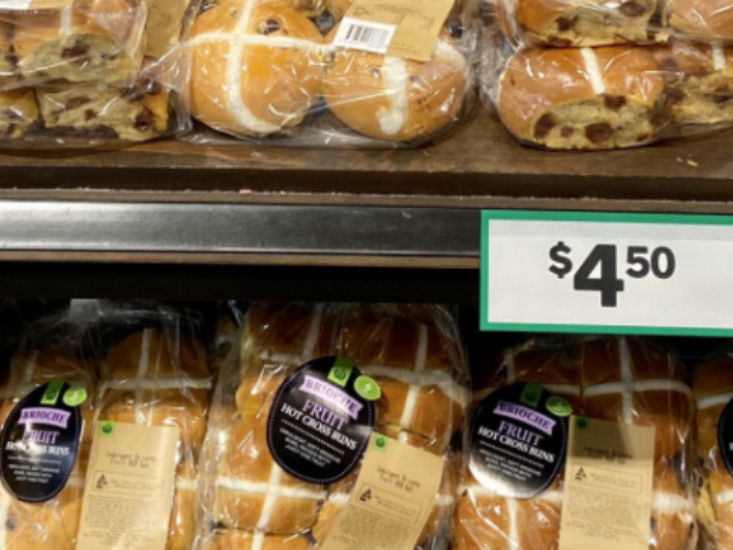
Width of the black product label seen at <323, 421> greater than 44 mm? Yes
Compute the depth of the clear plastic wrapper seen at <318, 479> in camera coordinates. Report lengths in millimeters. 1058 mm
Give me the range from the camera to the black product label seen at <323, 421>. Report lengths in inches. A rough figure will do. 42 in
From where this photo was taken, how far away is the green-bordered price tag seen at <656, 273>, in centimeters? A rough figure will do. 96 cm
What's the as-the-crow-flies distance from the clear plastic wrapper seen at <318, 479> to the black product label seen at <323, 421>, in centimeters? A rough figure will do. 4 cm
